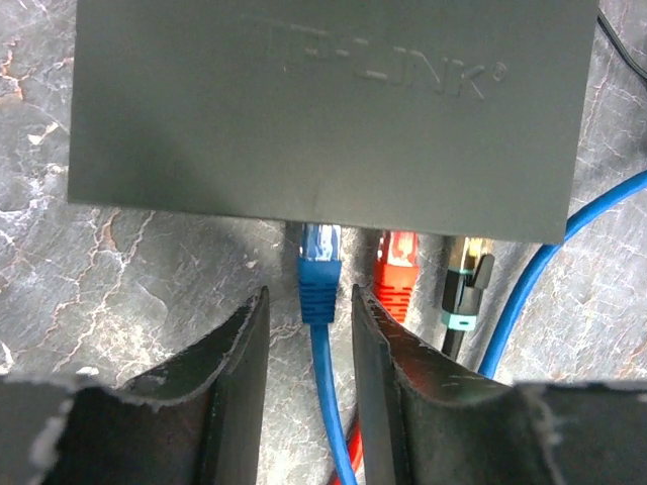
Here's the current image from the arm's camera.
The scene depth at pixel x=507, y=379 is 18.7 centimeters.
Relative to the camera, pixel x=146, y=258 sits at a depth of 14.1 centimeters.
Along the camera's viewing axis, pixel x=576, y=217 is 17.3 centimeters out.
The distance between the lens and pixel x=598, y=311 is 19.8 centimeters.
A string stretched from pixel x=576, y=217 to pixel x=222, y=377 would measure 15.5 centimeters.
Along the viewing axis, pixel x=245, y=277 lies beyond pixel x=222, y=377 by 7.4 centimeters.
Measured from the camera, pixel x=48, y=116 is 12.8 centimeters away.
